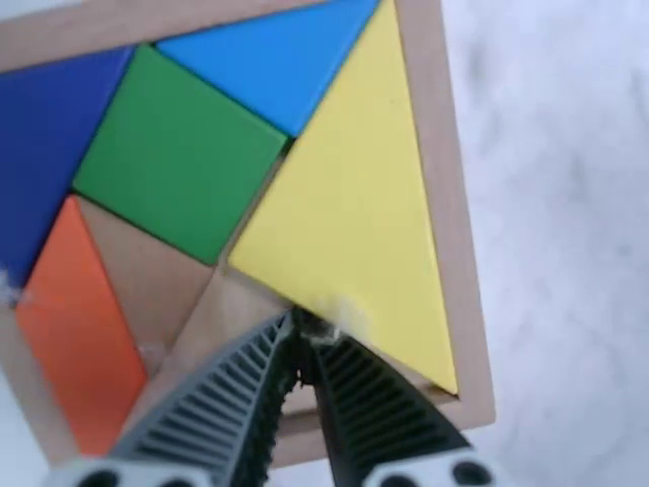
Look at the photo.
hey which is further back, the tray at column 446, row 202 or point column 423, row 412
tray at column 446, row 202
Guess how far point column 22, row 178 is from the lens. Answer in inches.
4.0
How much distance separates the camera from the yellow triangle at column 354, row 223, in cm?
11.0
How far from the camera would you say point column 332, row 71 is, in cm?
9.9
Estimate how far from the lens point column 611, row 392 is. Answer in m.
0.130
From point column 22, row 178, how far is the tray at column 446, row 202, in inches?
3.8
